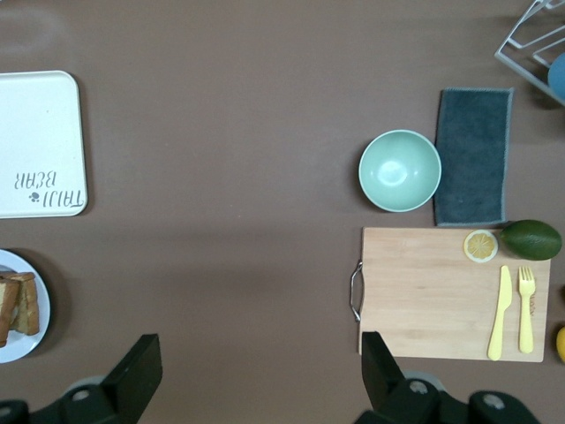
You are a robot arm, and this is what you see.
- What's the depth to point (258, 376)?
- about 26 inches
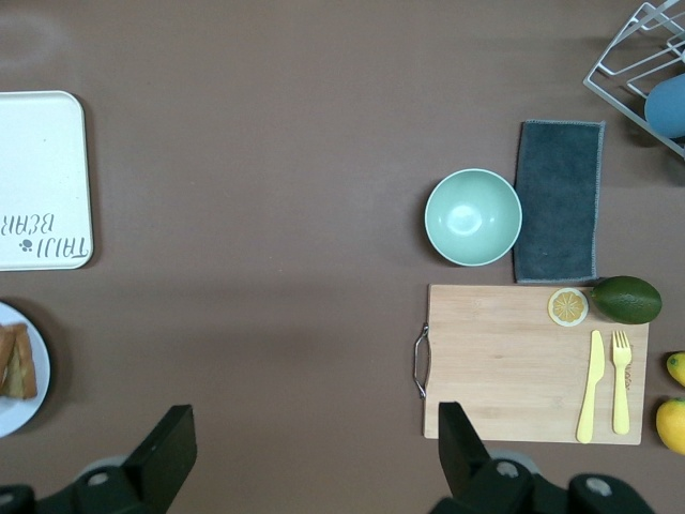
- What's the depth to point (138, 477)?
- about 4 inches
